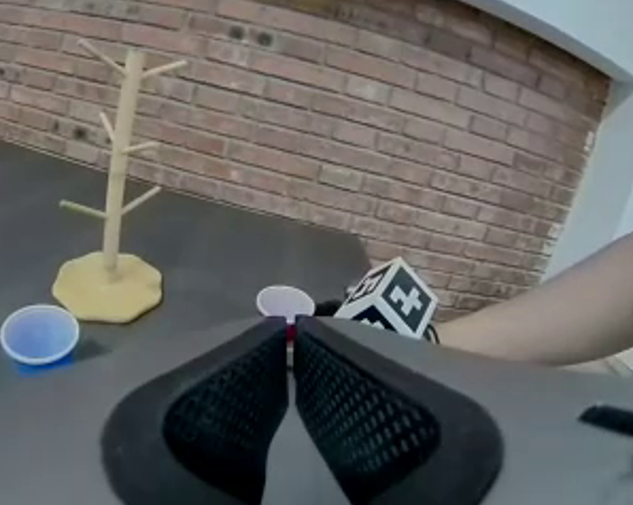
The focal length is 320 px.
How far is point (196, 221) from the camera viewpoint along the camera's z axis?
708mm

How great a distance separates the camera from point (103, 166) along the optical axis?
2.543 feet

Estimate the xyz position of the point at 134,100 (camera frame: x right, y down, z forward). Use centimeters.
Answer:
(-22.0, -17.3, 31.8)

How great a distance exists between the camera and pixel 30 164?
2.144ft

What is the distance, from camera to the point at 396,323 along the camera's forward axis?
0.317 m

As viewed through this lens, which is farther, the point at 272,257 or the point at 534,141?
the point at 534,141

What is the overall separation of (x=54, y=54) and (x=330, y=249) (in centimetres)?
94.4

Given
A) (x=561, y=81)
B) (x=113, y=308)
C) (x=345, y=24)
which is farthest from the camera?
(x=561, y=81)

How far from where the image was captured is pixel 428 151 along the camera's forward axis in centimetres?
82.1

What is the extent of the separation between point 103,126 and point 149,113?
15.2cm

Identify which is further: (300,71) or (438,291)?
(438,291)

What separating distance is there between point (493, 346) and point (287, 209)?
0.638 m

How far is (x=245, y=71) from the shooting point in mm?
689

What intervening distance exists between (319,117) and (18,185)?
0.757 metres

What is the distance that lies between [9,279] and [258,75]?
0.671 meters

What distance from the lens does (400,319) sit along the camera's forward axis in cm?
31.9

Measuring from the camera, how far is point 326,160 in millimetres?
812

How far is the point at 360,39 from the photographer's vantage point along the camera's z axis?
672 mm

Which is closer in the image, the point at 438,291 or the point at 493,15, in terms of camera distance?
the point at 493,15

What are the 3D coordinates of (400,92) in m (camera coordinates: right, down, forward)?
(0.225, -0.400, 0.742)

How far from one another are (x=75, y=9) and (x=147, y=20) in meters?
0.238

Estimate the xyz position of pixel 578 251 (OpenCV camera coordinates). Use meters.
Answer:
(0.837, 0.043, 0.910)

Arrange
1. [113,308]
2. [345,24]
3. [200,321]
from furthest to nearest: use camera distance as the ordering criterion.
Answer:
1. [345,24]
2. [200,321]
3. [113,308]
